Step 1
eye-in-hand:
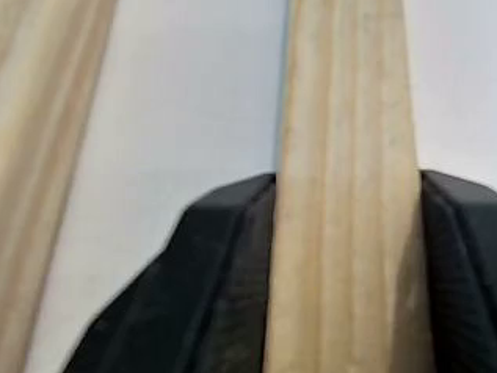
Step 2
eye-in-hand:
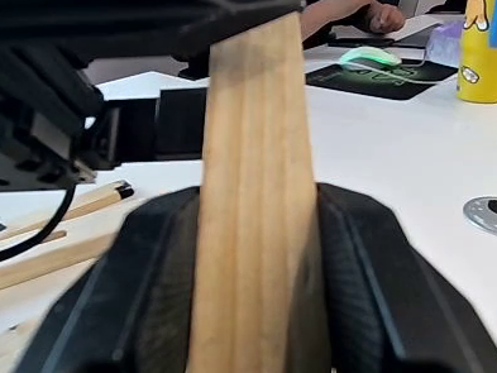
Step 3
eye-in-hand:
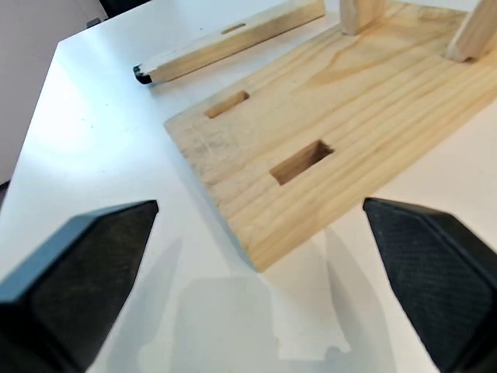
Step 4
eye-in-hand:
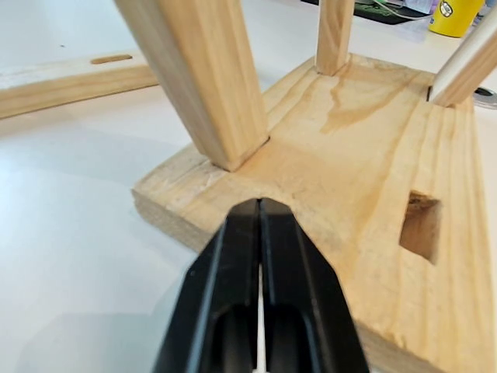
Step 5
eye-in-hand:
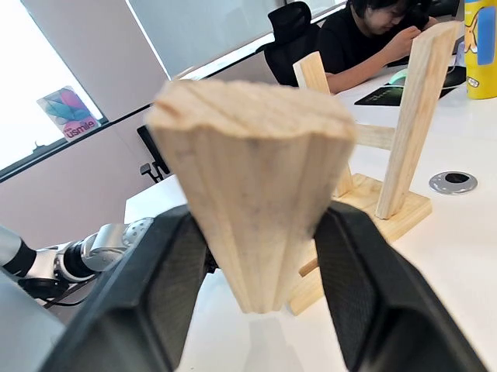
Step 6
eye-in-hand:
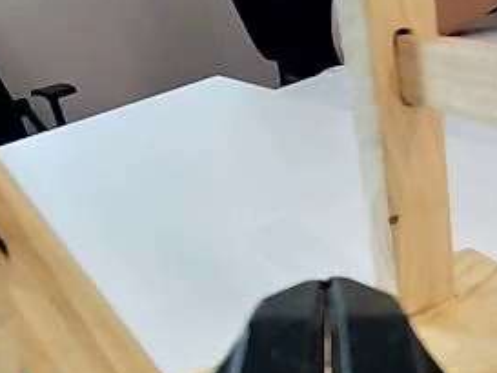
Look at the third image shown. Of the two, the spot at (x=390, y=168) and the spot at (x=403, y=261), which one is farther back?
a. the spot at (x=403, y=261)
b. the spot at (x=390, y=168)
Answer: b. the spot at (x=390, y=168)
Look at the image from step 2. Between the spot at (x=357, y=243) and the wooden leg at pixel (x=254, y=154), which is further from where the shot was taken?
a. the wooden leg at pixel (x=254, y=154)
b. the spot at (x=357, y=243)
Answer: a. the wooden leg at pixel (x=254, y=154)
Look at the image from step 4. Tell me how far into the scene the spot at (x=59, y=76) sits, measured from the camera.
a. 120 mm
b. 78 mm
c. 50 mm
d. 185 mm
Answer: d. 185 mm
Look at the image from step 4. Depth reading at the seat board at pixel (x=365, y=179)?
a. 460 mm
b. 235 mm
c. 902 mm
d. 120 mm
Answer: d. 120 mm
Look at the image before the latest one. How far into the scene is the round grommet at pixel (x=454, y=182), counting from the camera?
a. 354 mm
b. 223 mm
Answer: a. 354 mm
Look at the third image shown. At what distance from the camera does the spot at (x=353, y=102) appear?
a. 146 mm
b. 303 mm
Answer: a. 146 mm
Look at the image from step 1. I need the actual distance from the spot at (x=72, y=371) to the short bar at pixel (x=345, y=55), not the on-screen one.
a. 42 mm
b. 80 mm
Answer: b. 80 mm
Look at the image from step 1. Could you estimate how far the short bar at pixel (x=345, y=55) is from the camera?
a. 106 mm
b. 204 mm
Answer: a. 106 mm
